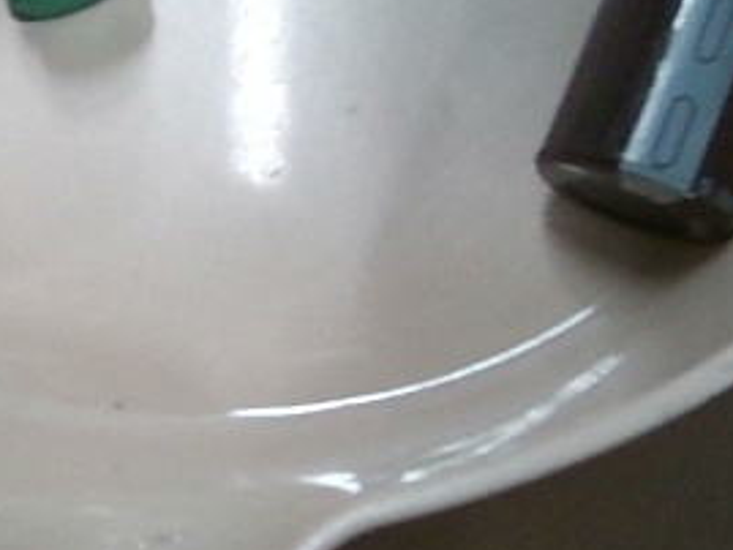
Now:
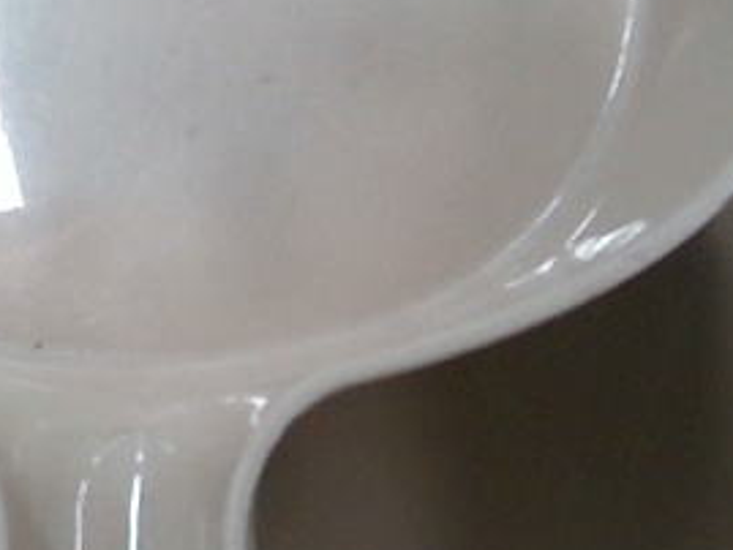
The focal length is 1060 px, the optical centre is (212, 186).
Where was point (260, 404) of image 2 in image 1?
moved
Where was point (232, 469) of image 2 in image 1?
moved
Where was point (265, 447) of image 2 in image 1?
moved
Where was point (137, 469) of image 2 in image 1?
moved
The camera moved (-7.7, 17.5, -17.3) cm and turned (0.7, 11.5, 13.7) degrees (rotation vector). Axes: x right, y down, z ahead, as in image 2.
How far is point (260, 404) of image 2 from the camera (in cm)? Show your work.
Same point in image 1: it moved, so can't triangulate
Estimated depth ≈ 16.0 cm
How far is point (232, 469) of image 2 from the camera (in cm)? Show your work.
Same point in image 1: it moved, so can't triangulate
Estimated depth ≈ 14.2 cm
